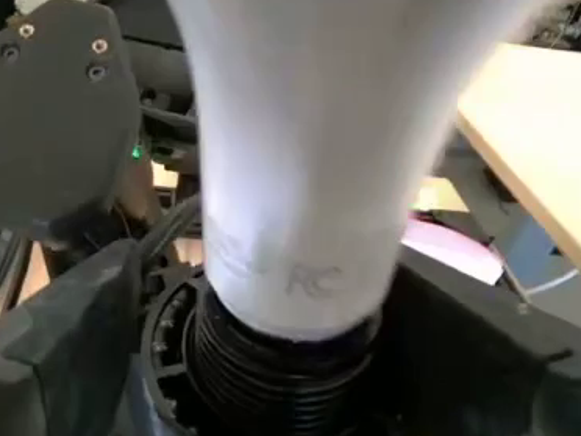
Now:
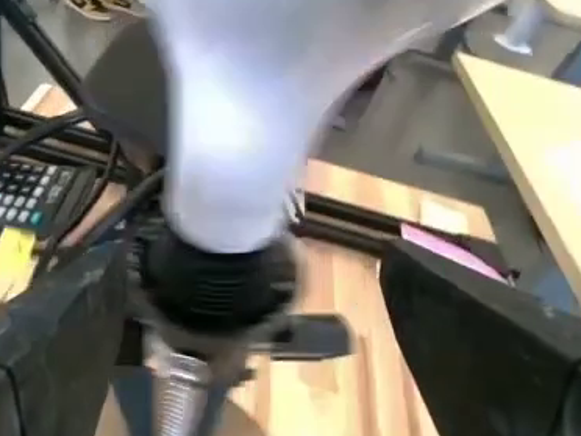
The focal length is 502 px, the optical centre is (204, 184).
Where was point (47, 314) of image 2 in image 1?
on the gripper
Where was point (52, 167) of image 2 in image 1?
out of view
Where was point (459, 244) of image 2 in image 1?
[433, 220]
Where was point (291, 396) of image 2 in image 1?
hidden
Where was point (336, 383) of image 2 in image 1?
hidden
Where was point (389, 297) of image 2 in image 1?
on the gripper
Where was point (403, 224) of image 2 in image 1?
hidden
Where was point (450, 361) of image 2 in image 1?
on the gripper
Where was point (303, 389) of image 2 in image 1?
hidden
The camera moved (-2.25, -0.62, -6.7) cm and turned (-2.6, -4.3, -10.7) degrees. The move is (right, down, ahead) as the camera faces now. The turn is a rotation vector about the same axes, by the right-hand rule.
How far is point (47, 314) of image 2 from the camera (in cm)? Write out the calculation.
Same point in image 1: it moves with the camera, so can't triangulate
Depth by eye ≈ 7.1 cm
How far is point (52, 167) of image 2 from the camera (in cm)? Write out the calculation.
Same point in image 1: out of view, so can't triangulate
Depth by eye ≈ 65.4 cm
